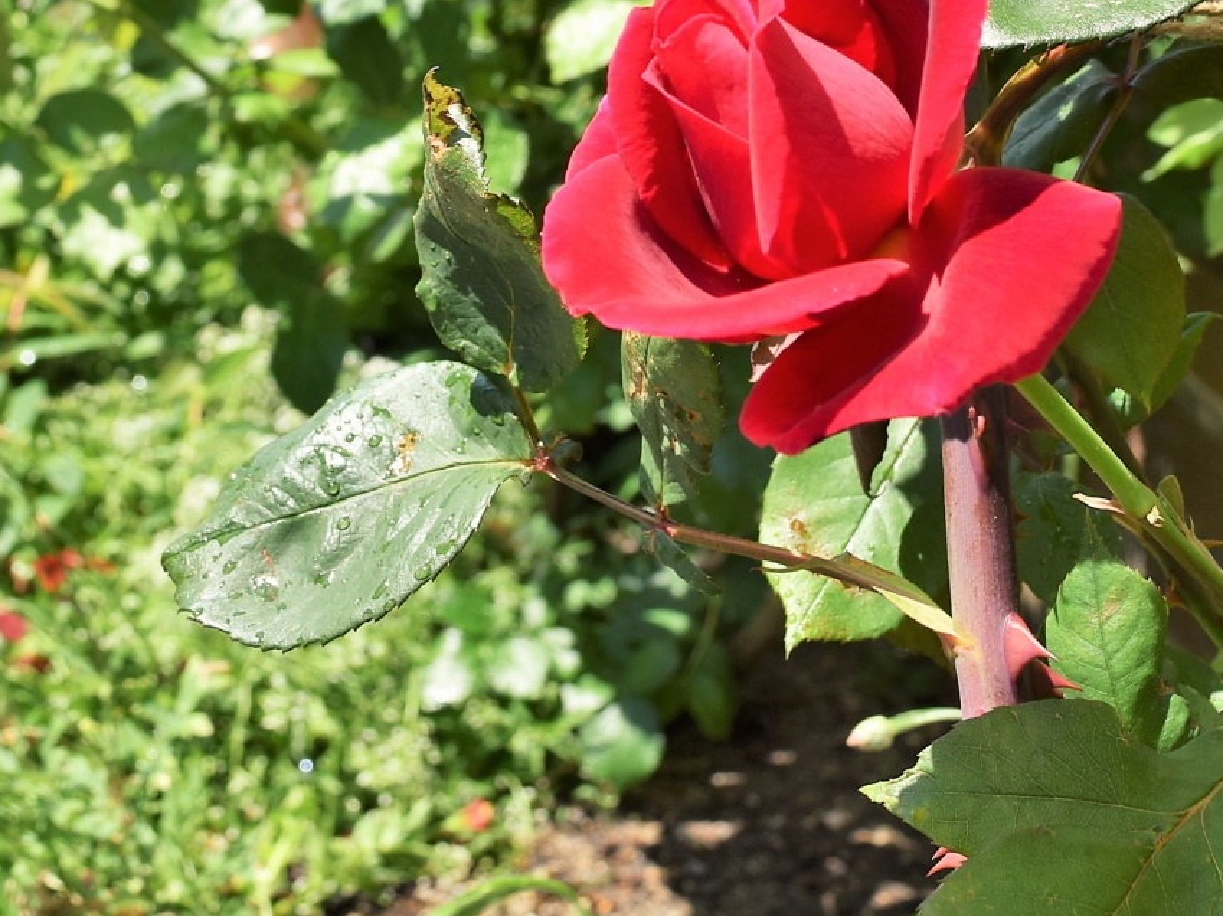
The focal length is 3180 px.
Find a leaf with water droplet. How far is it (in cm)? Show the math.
Pixel: (352, 507)
Edges: (192, 615), (512, 399)
Apparent size = √((512 - 192)² + (615 - 399)²) = 386 px
True size ≈ 7.2 cm
Distance = focal length × true size / apparent size = 3180 × 7.2 / 386 = 59.3 cm
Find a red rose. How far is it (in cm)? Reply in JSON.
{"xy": [821, 169], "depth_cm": 51.1}
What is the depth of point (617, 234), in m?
0.525
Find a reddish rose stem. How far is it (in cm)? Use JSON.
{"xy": [983, 412], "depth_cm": 61.2}
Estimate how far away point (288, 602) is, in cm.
57.9
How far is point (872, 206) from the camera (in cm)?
51.7
